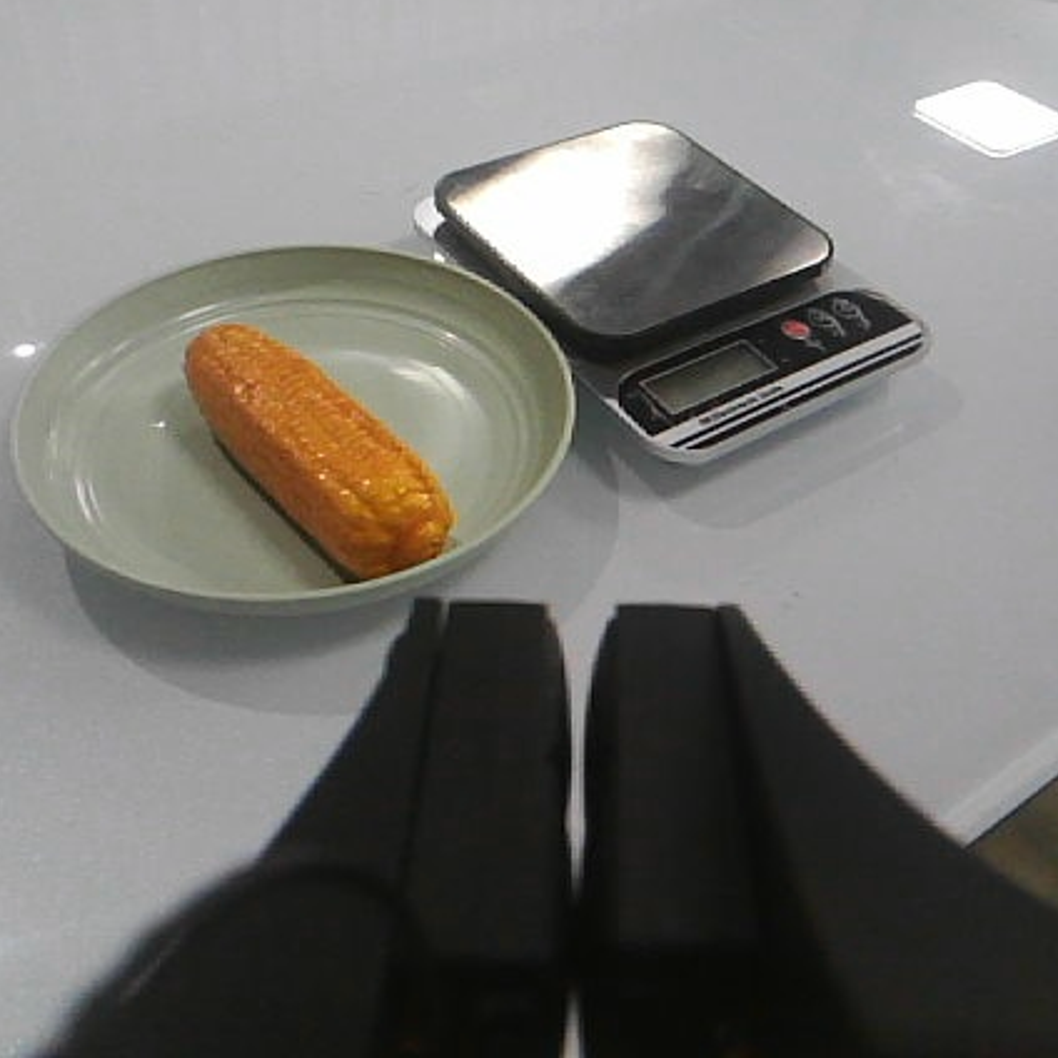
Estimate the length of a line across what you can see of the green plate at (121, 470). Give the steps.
Actual span ~ 19.0 cm
Edges: (13, 430), (570, 430)
Span in pixels = 570 - 13 = 557 px
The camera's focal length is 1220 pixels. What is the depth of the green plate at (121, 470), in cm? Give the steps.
Distance from the camera = focal length * actual span / span in pixels = 1220 * 19.0 / 557 = 41.6 cm
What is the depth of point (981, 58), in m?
0.783
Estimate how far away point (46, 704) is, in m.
0.373
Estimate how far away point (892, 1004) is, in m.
0.062
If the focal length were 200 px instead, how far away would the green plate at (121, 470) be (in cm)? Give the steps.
Distance from the camera = focal length * actual span / span in pixels = 200 * 19.0 / 557 = 6.8 cm
